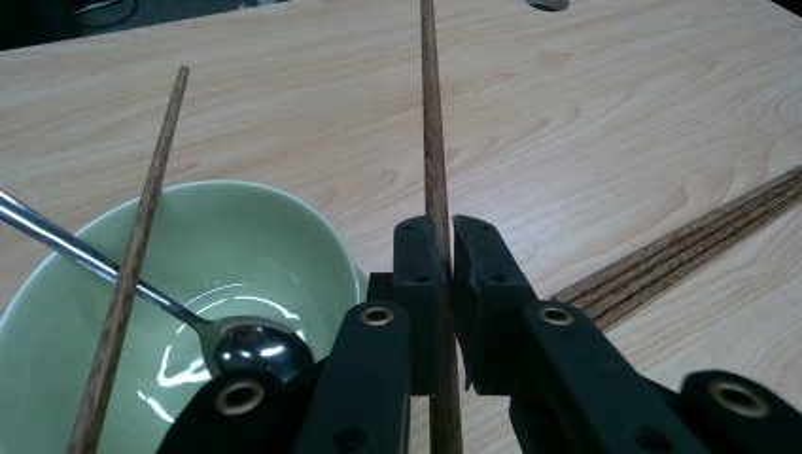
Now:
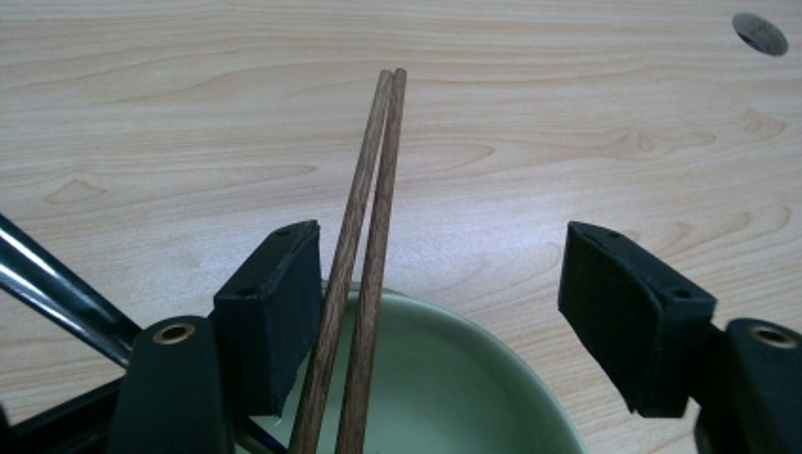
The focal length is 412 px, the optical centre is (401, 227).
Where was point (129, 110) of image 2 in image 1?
[50, 158]
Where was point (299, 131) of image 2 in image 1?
[182, 143]
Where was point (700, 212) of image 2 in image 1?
[506, 125]
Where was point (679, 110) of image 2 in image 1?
[484, 63]
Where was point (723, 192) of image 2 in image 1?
[524, 108]
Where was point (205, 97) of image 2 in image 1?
[107, 137]
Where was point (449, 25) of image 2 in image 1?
[292, 49]
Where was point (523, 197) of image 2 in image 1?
[361, 146]
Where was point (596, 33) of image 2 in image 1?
[411, 27]
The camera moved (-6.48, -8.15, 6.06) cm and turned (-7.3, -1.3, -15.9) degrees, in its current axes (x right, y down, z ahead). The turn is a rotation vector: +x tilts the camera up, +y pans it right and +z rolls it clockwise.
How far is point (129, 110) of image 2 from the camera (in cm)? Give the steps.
In image 1: (50, 158)
Lens distortion: small
Without the rotation = (50, 158) rotated by (7.3, 1.3, 15.9) degrees = (91, 9)
Parallax in y = 9 - 110 = -101 px
Pixels from centre = 9 - 227 = -218 px
Depth = (focal length × move down - pixels from centre × move ahead) / parallax = (412 × (-8.15) - (-218) × 6.06) / (-101) = (-3357.8 - (-1321.08)) / (-101) = -2036.72 / (-101) = 20.2 cm
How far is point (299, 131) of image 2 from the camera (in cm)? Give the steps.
In image 1: (182, 143)
Lens distortion: small
Without the rotation = (182, 143) rotated by (7.3, 1.3, 15.9) degrees = (224, 30)
Parallax in y = 30 - 131 = -101 px
Pixels from centre = 30 - 227 = -197 px
Depth = (focal length × move down - pixels from centre × move ahead) / parallax = (412 × (-8.15) - (-197) × 6.06) / (-101) = (-3357.8 - (-1193.82)) / (-101) = -2163.98 / (-101) = 21.4 cm
